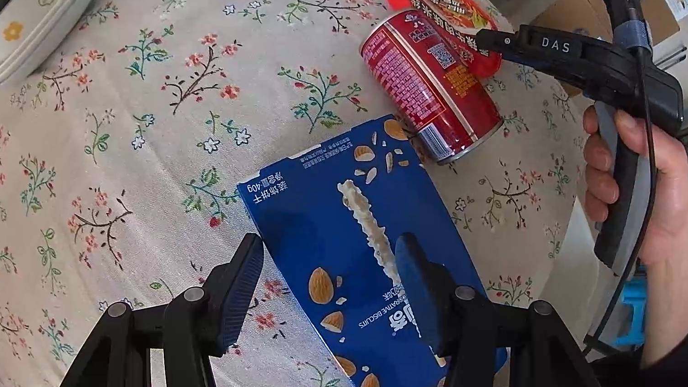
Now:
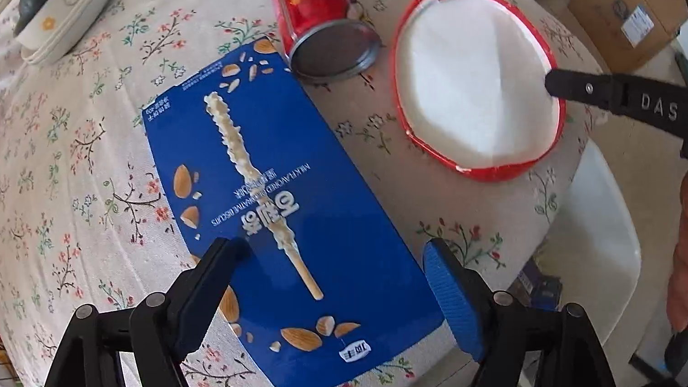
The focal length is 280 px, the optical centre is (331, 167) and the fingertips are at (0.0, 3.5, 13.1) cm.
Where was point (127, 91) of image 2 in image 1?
[156, 153]
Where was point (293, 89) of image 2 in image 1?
[427, 187]
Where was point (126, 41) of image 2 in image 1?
[133, 70]
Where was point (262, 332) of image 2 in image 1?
out of view
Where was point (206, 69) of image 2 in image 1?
[331, 145]
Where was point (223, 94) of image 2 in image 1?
[360, 184]
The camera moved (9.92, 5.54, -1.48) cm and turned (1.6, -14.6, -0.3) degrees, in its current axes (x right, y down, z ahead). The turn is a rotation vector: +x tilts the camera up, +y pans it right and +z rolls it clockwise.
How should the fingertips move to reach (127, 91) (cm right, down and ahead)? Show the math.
In image 1: (156, 153)
Lens distortion: too large to triangulate
Estimated depth ≈ 16.9 cm
Right of the camera ≈ -15.9 cm
Down from the camera ≈ -5.9 cm
From the fingertips = (right, down, depth) - fingertips = (-15.9, -5.9, 16.9) - (0.0, 3.5, 13.1) = (-15.9, -9.4, 3.8) cm
If I closed now, would that point be between the fingertips? no
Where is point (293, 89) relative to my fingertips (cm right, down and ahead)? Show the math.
In image 1: (427, 187)
Lens distortion: small
Without the rotation = (427, 187) rotated by (-1.6, 14.6, 0.3) degrees = (517, 199)
Shift in x = 517 - 293 = 224 px
Pixels from centre = 517 - 331 = 186 px
Depth = (focal length · move right - pixels from centre · move ahead) / shift = (280 · 9.92 - 186 · (-1.48)) / 224 = (2777.6 - (-275.28)) / 224 = 3052.88 / 224 = 13.6 cm
Right of the camera = (x - centre x) · depth / focal length = (293 - 331) · 13.6 / 280 = -1.8 cm
Down from the camera = (y - centre y) · depth / focal length = (89 - 167) · 13.6 / 280 = -3.8 cm
From the fingertips = (right, down, depth) - fingertips = (-1.8, -3.8, 13.6) - (0.0, 3.5, 13.1) = (-1.8, -7.3, 0.5) cm
If I closed now, would that point be between the fingertips? no
